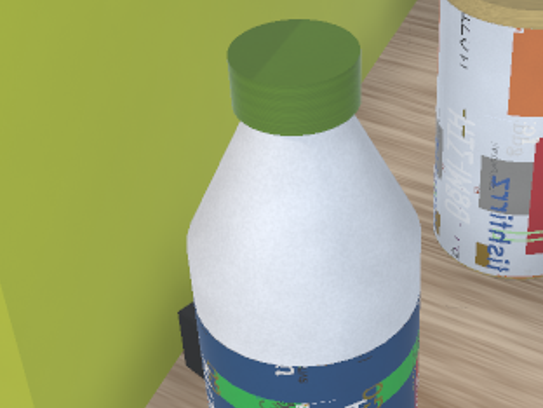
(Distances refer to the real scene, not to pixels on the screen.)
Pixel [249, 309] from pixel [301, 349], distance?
My estimate is 1.6 cm.
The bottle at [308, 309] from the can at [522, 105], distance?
My estimate is 15.8 cm.
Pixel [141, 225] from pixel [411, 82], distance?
My estimate is 23.6 cm.
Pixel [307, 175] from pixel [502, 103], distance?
My estimate is 15.4 cm.
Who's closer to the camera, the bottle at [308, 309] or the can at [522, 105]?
The bottle sits closer.
